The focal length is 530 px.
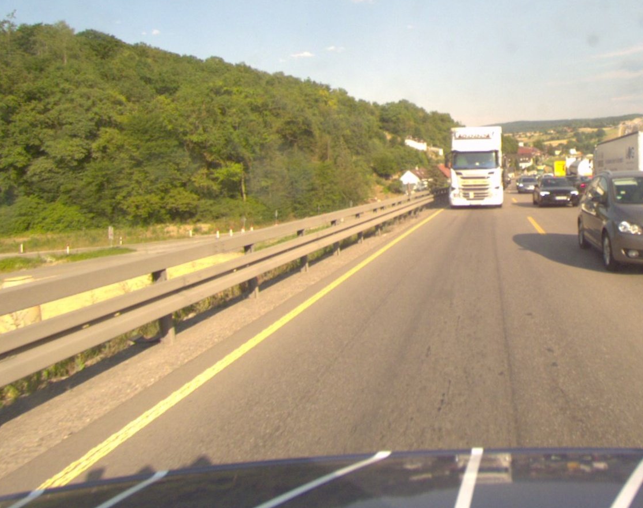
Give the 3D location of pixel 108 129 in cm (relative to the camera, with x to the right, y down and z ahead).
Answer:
(-2885, -1894, 8857)

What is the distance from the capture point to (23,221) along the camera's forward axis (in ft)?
295

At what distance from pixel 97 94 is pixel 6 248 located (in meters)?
24.6

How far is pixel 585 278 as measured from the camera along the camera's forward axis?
7.61m

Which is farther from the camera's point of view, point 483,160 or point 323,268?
point 483,160

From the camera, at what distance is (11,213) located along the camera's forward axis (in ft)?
296

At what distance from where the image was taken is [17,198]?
9031cm

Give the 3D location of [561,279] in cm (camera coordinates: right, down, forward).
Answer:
(381, 47, 772)

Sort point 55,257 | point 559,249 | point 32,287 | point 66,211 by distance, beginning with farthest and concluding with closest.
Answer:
1. point 66,211
2. point 55,257
3. point 32,287
4. point 559,249

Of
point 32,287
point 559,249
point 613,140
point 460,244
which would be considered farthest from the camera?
point 613,140

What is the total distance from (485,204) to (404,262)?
13869mm

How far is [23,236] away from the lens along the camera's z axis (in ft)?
292

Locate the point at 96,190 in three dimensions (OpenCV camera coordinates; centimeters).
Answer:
(-2988, -981, 8839)

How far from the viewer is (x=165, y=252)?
71.6 m

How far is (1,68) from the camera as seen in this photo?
91.2m

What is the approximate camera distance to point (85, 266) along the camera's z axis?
64.3m

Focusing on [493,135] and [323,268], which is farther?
[493,135]

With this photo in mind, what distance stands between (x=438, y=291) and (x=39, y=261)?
7221 cm

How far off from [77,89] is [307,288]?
92.7m

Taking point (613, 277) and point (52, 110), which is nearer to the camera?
point (613, 277)

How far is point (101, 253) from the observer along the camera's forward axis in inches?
2955

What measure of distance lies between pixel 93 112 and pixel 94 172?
34.0ft

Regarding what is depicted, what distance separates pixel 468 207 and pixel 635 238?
18681 millimetres
